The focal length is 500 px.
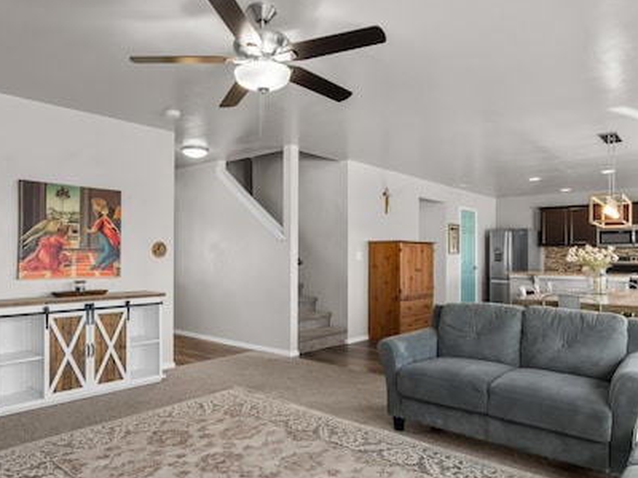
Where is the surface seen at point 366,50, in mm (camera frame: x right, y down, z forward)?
(309, -1244, 3351)

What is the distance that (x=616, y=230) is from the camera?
9.76 metres

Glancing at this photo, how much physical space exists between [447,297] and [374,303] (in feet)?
8.81

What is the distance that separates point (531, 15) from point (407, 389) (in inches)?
96.1

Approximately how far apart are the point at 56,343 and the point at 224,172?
3.55 m

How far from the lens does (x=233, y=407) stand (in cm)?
400

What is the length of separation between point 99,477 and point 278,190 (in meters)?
5.62

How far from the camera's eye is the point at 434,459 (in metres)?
2.97

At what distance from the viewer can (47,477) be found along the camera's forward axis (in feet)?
8.90

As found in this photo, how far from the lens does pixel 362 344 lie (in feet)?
22.8

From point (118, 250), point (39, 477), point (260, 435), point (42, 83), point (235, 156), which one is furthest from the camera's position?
point (235, 156)

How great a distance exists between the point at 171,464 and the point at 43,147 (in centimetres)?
314

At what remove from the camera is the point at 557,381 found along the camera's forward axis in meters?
3.07

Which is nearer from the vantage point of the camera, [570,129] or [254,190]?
[570,129]

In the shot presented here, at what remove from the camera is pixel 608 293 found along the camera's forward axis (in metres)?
5.80

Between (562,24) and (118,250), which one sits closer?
(562,24)

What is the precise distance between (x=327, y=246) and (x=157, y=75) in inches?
156

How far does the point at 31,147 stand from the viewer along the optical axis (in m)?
4.42

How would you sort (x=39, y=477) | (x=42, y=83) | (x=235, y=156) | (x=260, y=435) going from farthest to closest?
(x=235, y=156)
(x=42, y=83)
(x=260, y=435)
(x=39, y=477)

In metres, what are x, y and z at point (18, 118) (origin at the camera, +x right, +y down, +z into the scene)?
(-2.61, -1.04, 4.34)

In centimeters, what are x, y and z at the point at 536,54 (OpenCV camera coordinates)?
(146, -123, 341)

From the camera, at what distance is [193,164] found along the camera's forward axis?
7414mm
